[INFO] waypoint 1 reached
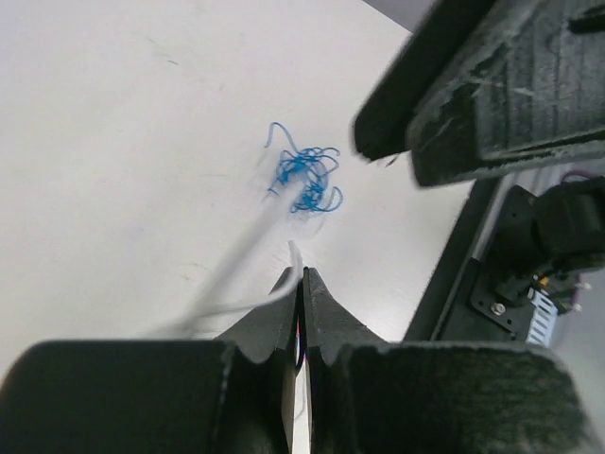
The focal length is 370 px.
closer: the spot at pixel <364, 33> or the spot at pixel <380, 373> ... spot at pixel <380, 373>
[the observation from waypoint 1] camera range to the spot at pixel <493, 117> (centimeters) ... 6.7
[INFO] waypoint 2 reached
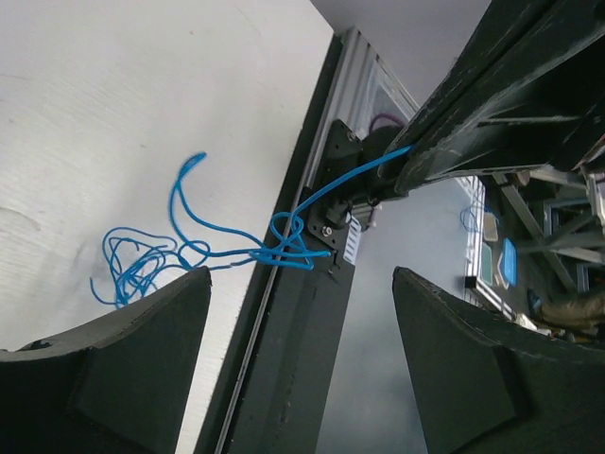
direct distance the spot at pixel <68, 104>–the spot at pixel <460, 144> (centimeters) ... 32.6
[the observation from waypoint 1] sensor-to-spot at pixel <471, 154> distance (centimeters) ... 6.9
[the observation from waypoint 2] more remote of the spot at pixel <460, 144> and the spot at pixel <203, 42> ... spot at pixel <203, 42>
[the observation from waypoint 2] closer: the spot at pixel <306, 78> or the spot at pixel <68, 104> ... spot at pixel <68, 104>
